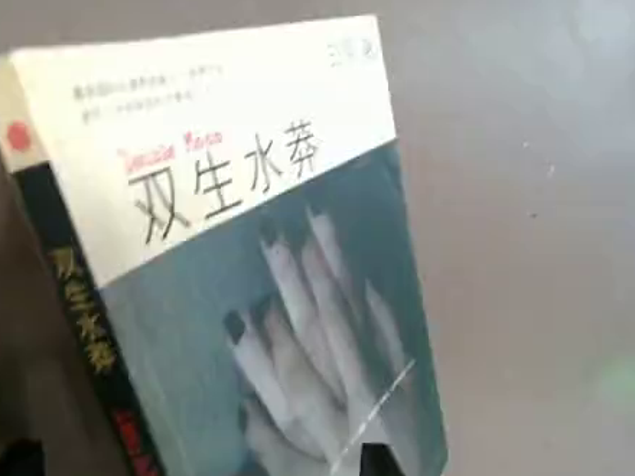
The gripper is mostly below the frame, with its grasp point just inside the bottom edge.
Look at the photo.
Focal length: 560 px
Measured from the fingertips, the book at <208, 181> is 75 mm away.
